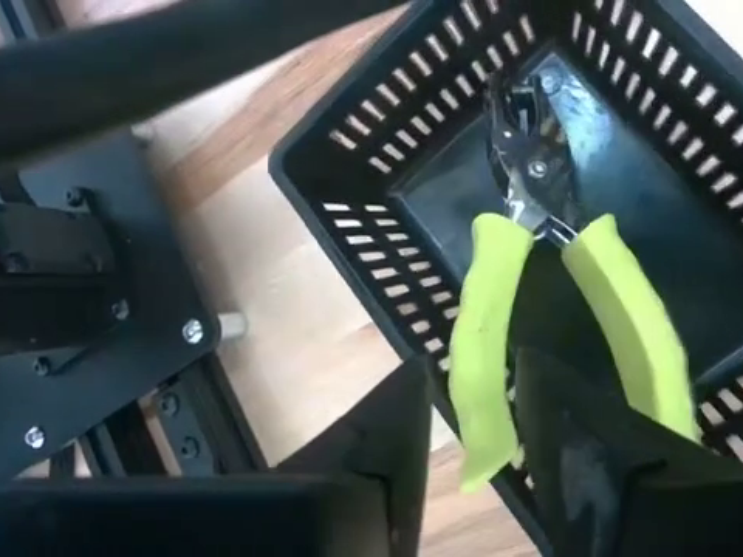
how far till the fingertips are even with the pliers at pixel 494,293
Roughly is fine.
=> About 0.03 meters.
